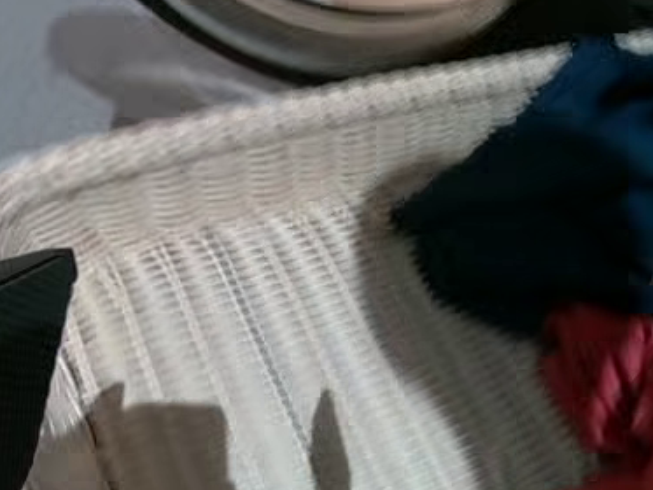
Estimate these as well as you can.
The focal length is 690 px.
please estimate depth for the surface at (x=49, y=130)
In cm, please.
Around 68cm.

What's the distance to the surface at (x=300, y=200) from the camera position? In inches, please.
The camera is 14in from the surface at (x=300, y=200).

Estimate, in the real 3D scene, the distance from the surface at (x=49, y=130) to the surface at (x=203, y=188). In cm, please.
roughly 44cm

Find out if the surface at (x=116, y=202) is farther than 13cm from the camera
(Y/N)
Y

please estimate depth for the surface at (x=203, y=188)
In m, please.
Depth: 0.31m.

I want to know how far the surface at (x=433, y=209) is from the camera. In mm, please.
About 351mm from the camera.

